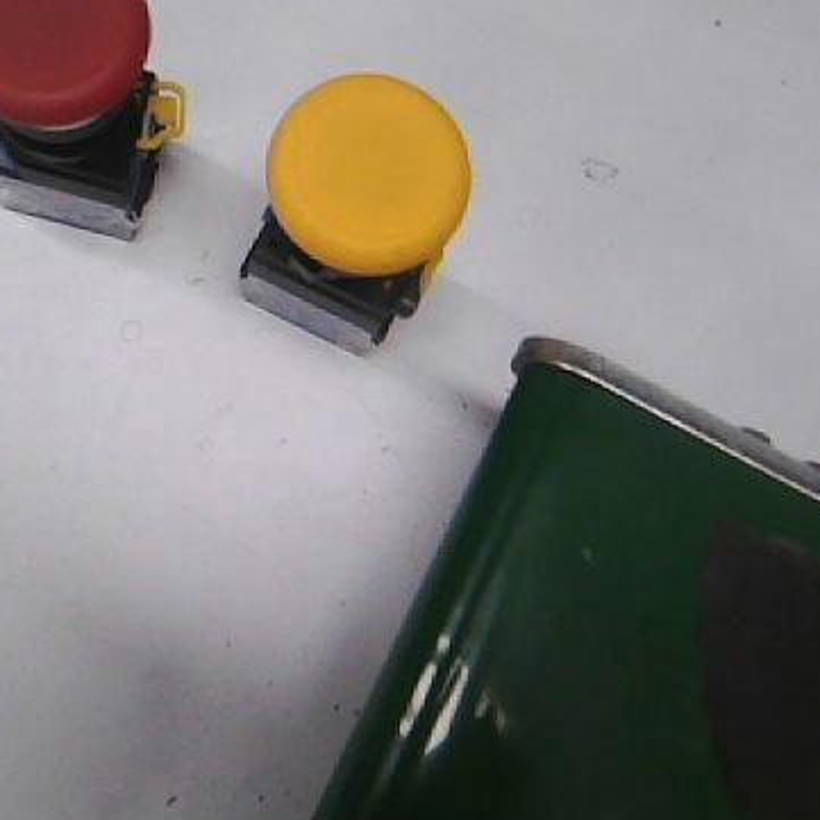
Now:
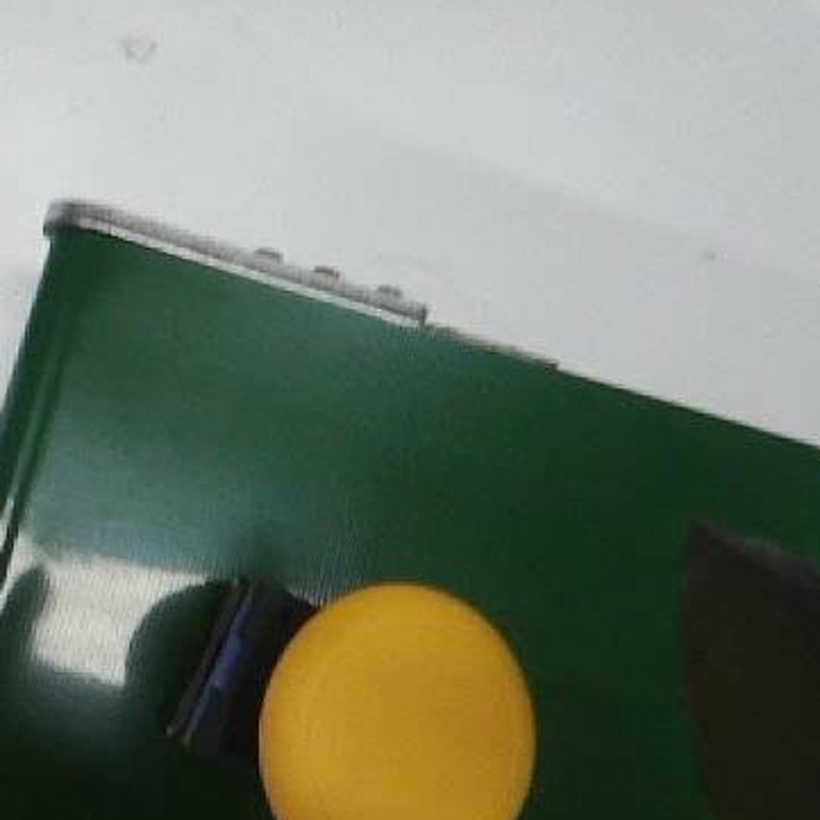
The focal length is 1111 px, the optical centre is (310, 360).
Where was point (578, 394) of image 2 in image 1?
out of view
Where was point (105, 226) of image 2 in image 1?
[587, 374]
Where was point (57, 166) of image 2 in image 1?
[499, 280]
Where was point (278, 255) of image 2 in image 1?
[714, 416]
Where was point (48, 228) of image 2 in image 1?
[518, 364]
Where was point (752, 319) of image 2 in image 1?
out of view
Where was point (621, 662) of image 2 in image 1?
out of view
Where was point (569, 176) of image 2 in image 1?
out of view
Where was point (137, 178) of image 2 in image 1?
[577, 305]
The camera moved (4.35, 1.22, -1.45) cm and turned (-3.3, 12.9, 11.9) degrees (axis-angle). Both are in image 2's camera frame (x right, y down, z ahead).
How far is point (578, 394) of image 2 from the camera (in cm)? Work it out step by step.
Same point in image 1: out of view, so can't triangulate
Depth by eye ≈ 24.4 cm
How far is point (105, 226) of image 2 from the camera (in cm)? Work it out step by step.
Same point in image 1: (587, 374)
Lens distortion: small
With the camera's turn undone = (587, 374) rotated by (3.3, -12.9, -11.9) degrees = (324, 280)
Disparity in x = 324 - 105 = 219 px
Pixels from centre = 324 - 310 = 14 px
Depth = (focal length · move right - pixels from centre · move ahead) / disparity = (1111 · 4.35 - 14 · (-1.45)) / 219 = (4832.85 - (-20.3)) / 219 = 4853.15 / 219 = 22.2 cm
